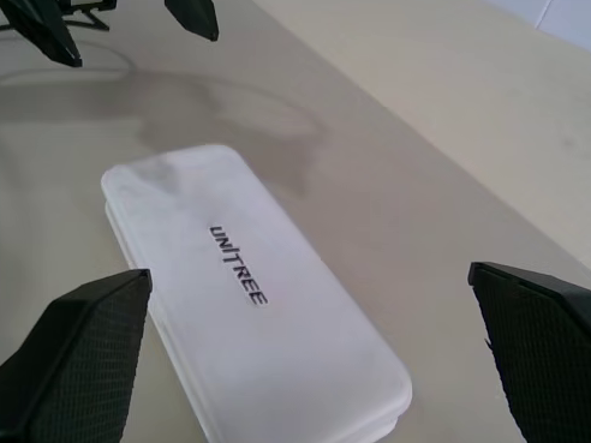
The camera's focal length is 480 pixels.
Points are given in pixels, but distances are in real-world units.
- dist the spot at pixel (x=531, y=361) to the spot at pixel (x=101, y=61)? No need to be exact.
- 41 cm.
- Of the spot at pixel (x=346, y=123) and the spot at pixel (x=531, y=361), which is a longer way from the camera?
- The spot at pixel (x=346, y=123).
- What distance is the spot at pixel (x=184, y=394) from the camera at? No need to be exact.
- 21 cm.
